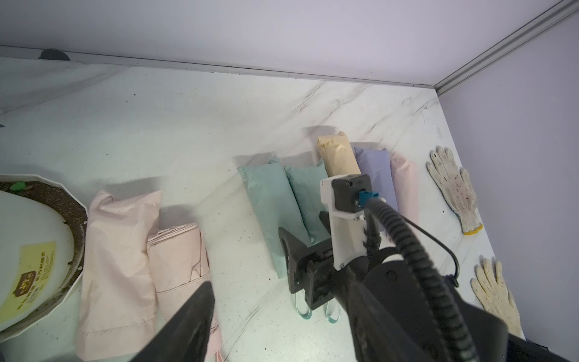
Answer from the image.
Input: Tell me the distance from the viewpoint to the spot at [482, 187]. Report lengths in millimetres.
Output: Around 594 millimetres
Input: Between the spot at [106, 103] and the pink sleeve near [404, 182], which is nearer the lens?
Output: The spot at [106, 103]
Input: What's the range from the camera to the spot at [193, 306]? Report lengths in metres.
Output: Around 0.08 metres
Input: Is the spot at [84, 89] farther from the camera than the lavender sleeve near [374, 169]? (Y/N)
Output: N
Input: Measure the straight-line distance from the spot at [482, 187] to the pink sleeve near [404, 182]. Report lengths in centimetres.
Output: Around 37 centimetres
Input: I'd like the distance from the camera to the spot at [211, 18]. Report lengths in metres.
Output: Around 0.31 metres
